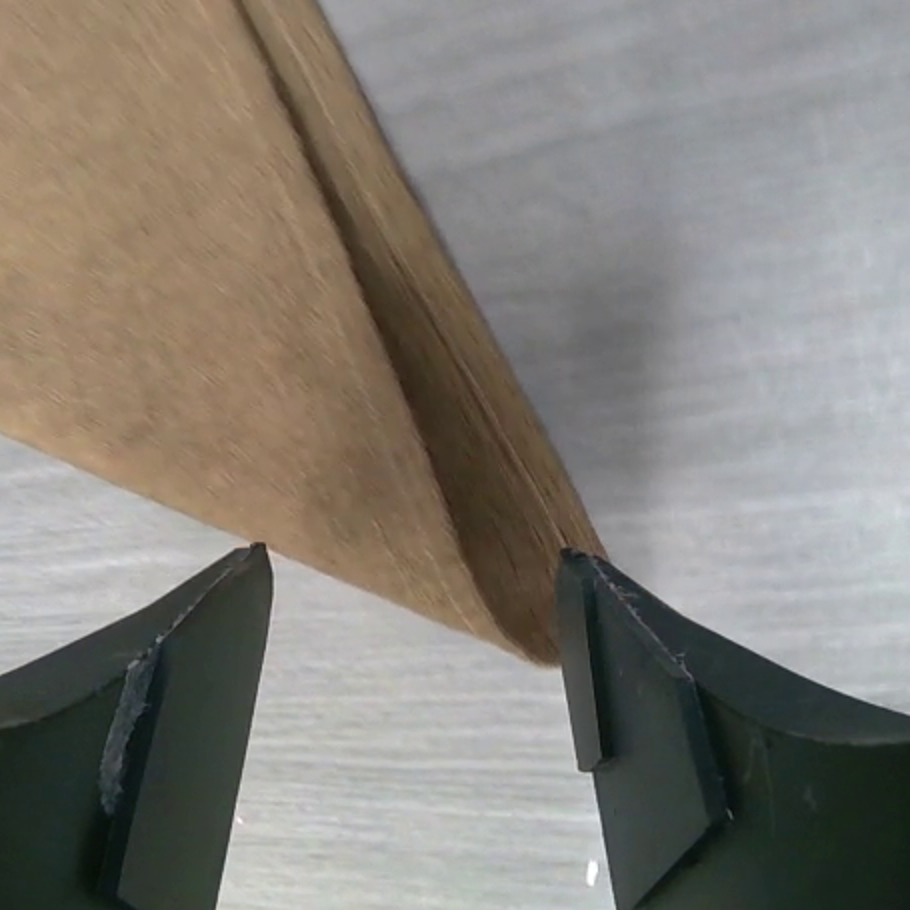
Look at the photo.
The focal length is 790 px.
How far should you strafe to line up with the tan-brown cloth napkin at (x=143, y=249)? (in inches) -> Left by 2.7 in
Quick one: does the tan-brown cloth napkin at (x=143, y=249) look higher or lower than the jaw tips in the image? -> Higher
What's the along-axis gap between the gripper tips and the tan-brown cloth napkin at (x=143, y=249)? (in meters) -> Roughly 0.084 m
